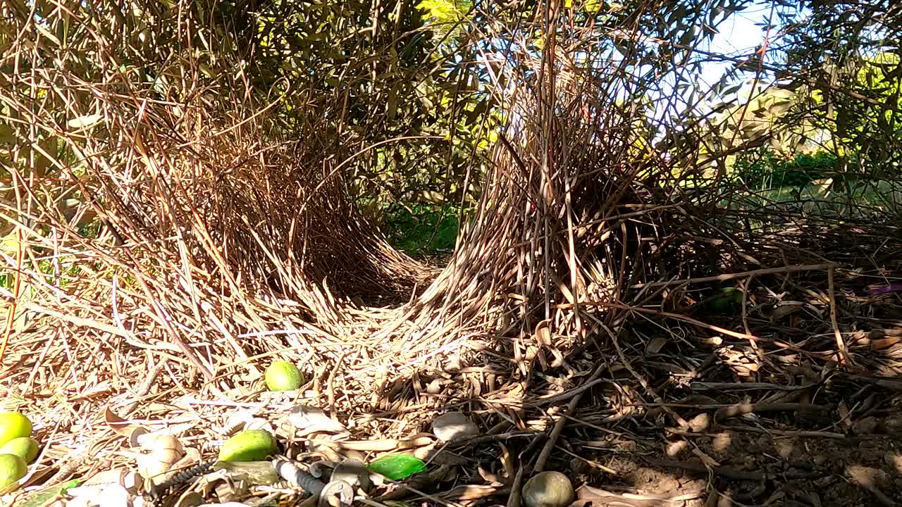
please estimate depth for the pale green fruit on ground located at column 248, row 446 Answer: 0.709m
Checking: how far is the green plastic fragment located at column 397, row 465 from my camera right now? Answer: 0.689m
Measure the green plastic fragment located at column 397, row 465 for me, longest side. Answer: 0.046m
